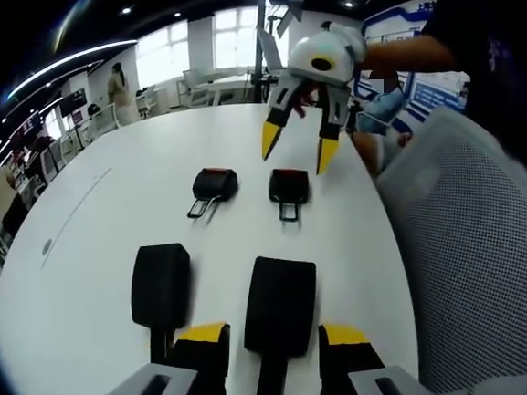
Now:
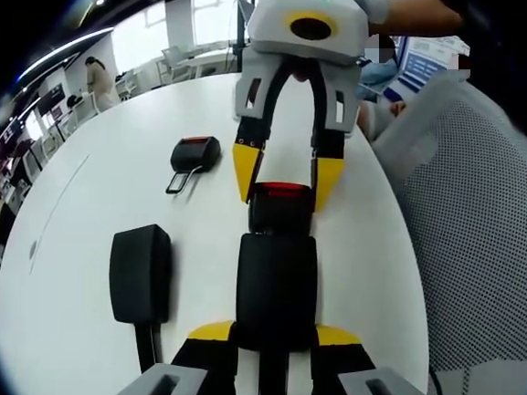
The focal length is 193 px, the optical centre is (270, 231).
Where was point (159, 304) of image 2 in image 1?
[177, 311]
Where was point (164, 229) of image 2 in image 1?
[185, 248]
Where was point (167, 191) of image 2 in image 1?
[188, 215]
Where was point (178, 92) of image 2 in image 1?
[199, 118]
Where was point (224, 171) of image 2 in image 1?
[240, 201]
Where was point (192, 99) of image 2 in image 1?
[211, 128]
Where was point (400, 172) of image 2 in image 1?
[401, 204]
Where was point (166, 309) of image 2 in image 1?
[183, 316]
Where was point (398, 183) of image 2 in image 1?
[399, 214]
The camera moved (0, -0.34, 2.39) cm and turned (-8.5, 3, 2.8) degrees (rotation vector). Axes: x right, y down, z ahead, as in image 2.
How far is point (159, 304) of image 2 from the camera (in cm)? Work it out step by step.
In image 1: (177, 311)
Lens distortion: too large to triangulate
Estimated depth ≈ 12.0 cm
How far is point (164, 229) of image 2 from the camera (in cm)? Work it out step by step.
In image 1: (185, 248)
Lens distortion: too large to triangulate
Estimated depth ≈ 17.2 cm
